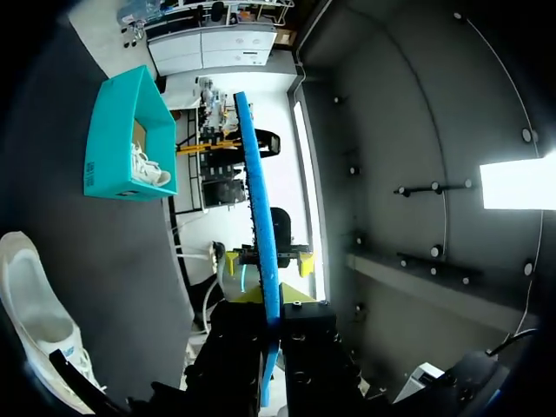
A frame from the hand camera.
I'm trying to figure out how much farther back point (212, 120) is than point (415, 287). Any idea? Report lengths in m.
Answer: 1.17
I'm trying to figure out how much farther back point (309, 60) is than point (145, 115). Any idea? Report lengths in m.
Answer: 2.20
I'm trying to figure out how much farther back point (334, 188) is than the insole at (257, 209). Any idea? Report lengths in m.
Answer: 3.20
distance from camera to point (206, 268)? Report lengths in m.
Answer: 3.09
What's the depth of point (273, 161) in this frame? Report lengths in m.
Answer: 3.30
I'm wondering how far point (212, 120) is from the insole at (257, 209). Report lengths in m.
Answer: 3.35
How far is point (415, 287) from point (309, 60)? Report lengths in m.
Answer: 4.18
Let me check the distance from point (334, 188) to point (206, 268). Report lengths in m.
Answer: 2.78
